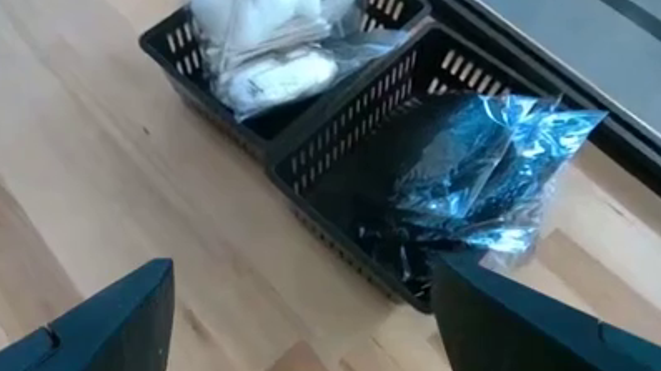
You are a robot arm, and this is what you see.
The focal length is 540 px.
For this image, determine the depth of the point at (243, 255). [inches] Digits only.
12.5
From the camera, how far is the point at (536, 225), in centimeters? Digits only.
25.8
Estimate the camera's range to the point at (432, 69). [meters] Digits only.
0.366
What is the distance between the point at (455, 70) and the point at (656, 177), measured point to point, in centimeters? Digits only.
14.7
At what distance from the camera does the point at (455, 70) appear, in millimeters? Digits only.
359
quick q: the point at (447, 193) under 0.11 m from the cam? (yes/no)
no
